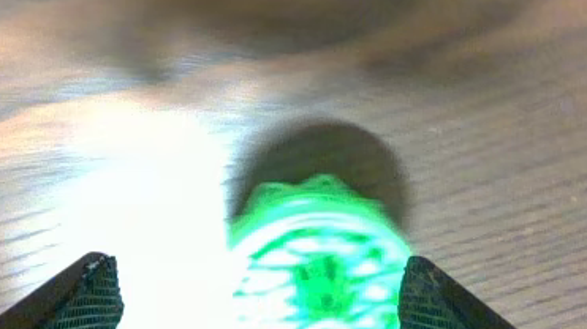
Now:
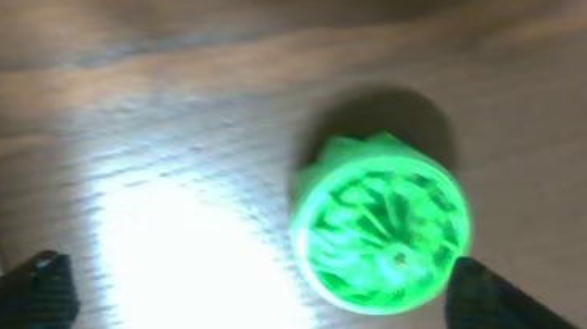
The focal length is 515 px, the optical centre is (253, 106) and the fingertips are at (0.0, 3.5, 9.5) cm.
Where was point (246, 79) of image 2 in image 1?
[159, 125]
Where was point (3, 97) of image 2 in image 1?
out of view
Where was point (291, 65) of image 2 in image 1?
[210, 105]
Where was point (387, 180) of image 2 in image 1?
[319, 239]
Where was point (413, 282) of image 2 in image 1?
out of view
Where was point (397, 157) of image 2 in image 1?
[328, 212]
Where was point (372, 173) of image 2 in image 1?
[303, 230]
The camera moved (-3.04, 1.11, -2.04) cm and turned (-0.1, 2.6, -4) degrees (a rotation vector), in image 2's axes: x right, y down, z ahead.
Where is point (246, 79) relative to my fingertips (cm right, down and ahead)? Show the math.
Same point in image 1: (159, 125)
Lens distortion: small
Without the rotation = (159, 125) rotated by (0.1, -2.6, 4) degrees = (134, 117)
Shift in x = 134 − 246 = -112 px
Pixels from centre = 134 − 253 = -119 px
Depth = (focal length × move right − pixels from centre × move ahead) ÷ shift = (515 × (-3.04) − (-119) × (-2.04)) ÷ (-112) = (-1565.6 − 242.76) ÷ (-112) = -1808.36 ÷ (-112) = 16.1 cm
Right of the camera = (x − centre x) × depth ÷ focal length = (246 − 253) × 16.1 ÷ 515 = -0.2 cm
Down from the camera = (y − centre y) × depth ÷ focal length = (79 − 106) × 16.1 ÷ 515 = -0.8 cm
Offset = (right, down, depth) − fingertips = (-0.2, -0.8, 16.1) − (0.0, 3.5, 9.5) = (-0.2, -4.3, 6.6) cm
Between the fingers? no
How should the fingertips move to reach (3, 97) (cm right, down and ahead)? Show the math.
Same point in image 1: out of view, so can't triangulate
Estimated depth ≈ 15.9 cm
Right of the camera = (x − centre x) × depth ÷ focal length = (3 − 253) × 15.9 ÷ 515 = -7.7 cm
Down from the camera = (y − centre y) × depth ÷ focal length = (97 − 106) × 15.9 ÷ 515 = -0.3 cm
Offset = (right, down, depth) − fingertips = (-7.7, -0.3, 15.9) − (0.0, 3.5, 9.5) = (-7.7, -3.8, 6.4) cm
Between the fingers? no
